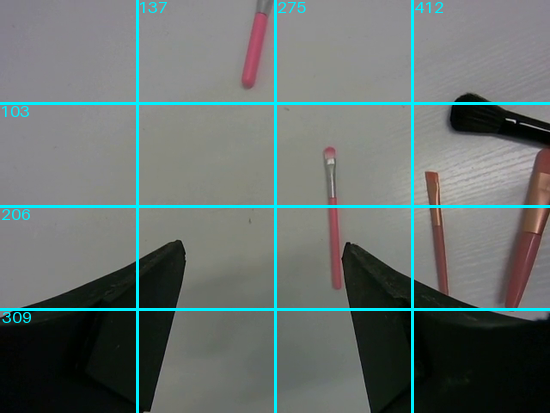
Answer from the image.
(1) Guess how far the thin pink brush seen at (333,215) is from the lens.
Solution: 25.1 cm.
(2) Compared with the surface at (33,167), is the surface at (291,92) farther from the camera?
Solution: No.
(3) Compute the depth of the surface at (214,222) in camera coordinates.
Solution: 27.9 cm.
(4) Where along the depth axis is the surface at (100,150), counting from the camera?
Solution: 31.8 cm.
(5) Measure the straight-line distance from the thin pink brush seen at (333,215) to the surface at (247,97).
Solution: 12.0 cm.
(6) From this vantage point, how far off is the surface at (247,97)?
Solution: 27.8 cm.
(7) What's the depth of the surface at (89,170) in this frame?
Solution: 32.0 cm.
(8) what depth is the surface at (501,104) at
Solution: 22.4 cm.
